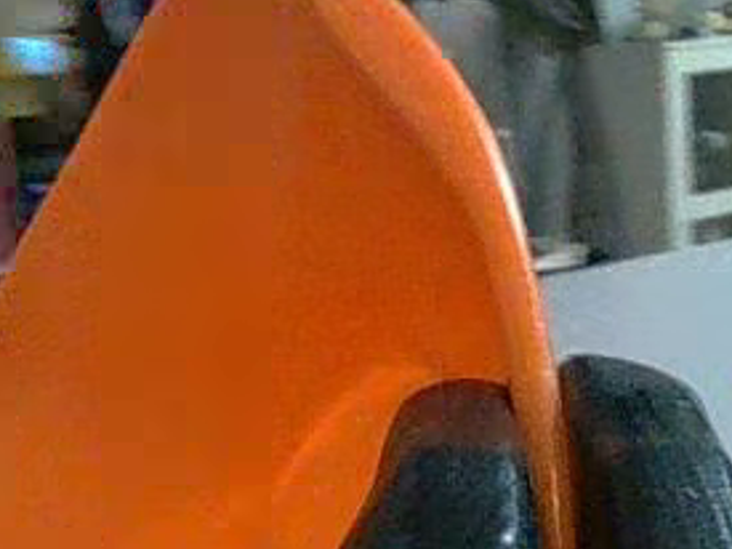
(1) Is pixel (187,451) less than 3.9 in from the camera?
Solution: No.
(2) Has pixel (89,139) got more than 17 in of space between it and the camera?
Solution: No.
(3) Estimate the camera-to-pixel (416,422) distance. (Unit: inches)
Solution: 3.2 in.
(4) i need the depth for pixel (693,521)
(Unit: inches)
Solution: 2.6 in.
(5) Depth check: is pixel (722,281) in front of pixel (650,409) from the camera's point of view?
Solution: No.
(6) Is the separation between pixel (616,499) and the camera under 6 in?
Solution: Yes.
